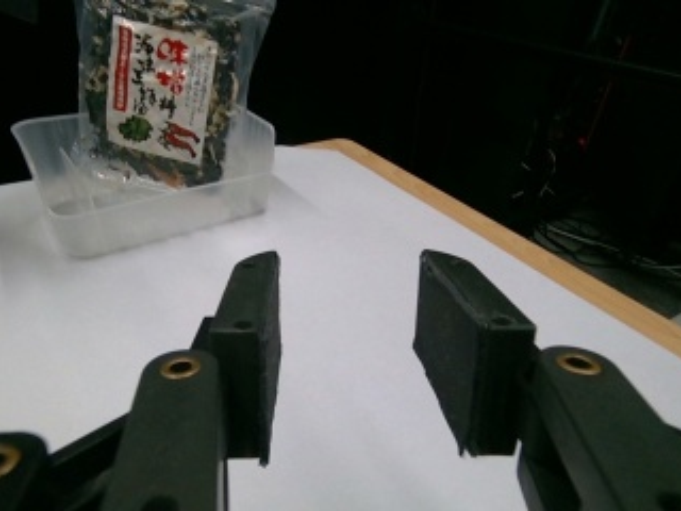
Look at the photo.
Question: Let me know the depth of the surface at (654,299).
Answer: around 165.2 centimetres

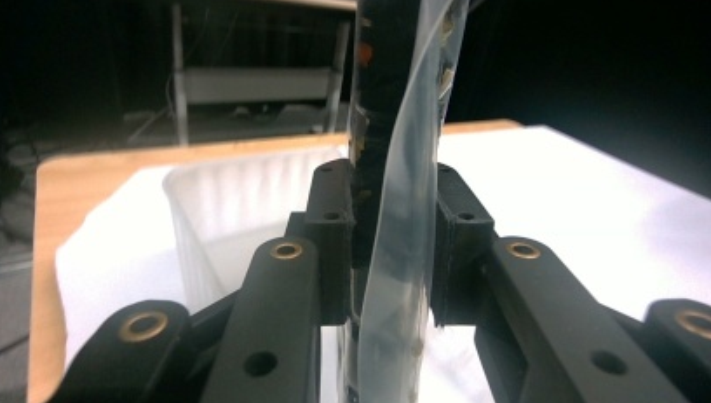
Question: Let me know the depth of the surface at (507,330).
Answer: around 6.9 centimetres

